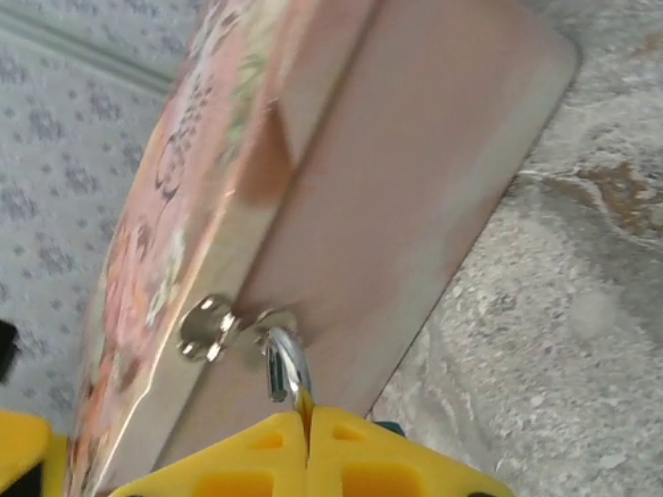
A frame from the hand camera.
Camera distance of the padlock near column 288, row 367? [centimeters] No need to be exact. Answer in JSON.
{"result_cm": 10}
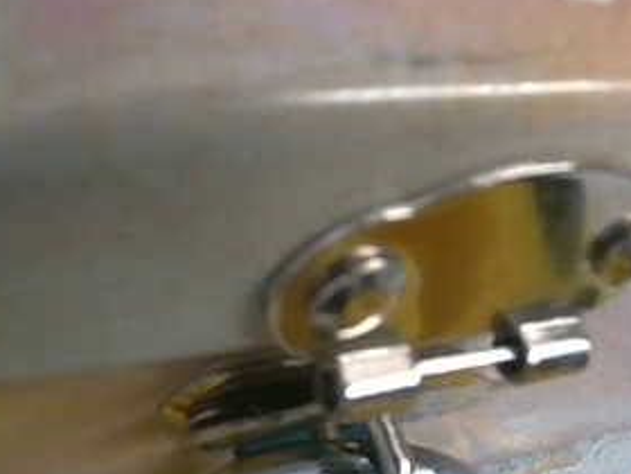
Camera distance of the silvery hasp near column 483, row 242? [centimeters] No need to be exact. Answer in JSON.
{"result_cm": 5}
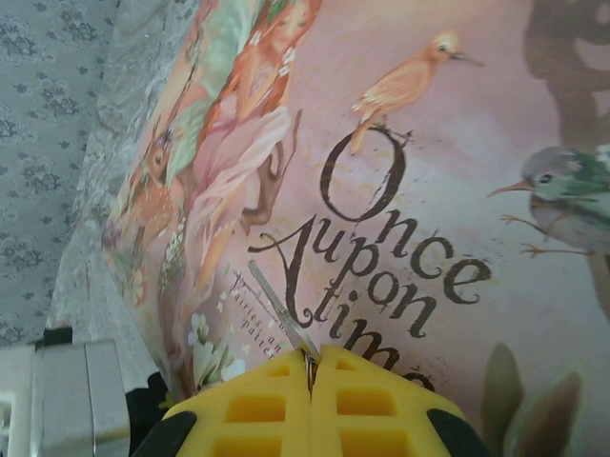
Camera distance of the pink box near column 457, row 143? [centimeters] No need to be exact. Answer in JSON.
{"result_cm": 9}
